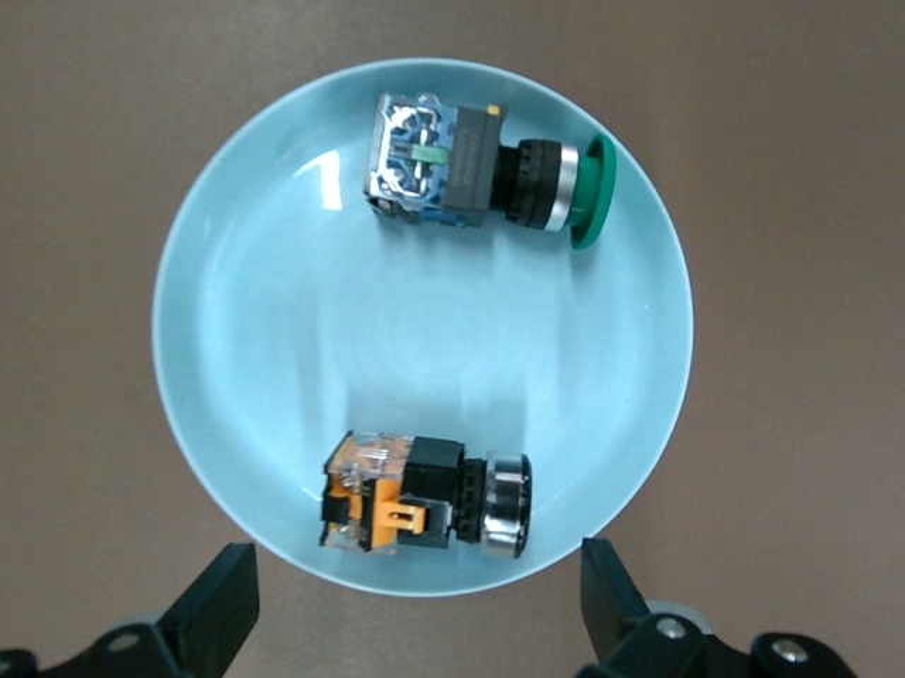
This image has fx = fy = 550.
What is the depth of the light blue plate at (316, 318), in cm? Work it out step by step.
Physical size ≈ 18.3 cm
Edge pixels: (153, 327), (692, 327)
Size in pixels = 692 − 153 = 539 px
Distance from the camera = focal length × physical size ÷ size in pixels = 550 × 18.3 ÷ 539 = 18.7 cm
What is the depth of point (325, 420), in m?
0.202
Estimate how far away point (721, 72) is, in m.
0.205
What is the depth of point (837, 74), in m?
0.210
